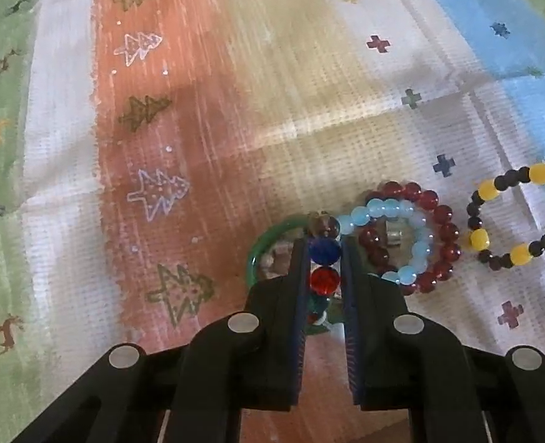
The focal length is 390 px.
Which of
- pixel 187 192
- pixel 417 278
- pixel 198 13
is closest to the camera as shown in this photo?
pixel 417 278

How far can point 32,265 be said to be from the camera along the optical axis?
22.8 centimetres

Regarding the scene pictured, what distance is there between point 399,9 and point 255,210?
8.79 inches

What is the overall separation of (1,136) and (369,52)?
0.314m

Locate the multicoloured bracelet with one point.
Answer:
(324, 264)

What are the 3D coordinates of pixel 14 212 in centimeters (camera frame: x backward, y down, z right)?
(-23.8, 0.2, -19.1)

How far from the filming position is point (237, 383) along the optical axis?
68mm

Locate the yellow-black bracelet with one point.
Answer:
(520, 217)

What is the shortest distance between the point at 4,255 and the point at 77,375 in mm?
101

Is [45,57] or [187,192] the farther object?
[45,57]

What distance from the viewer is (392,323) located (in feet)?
0.251

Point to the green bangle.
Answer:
(268, 245)

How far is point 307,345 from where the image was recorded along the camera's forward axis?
0.220m

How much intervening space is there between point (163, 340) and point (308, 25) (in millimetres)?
259

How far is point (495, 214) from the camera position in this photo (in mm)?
235

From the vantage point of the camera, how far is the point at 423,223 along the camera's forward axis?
9.18 inches

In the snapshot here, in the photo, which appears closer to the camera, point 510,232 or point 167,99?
point 510,232

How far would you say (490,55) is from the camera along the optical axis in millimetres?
275

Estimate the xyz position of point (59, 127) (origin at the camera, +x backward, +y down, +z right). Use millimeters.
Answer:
(-260, -65, -168)

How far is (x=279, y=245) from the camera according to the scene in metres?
0.236
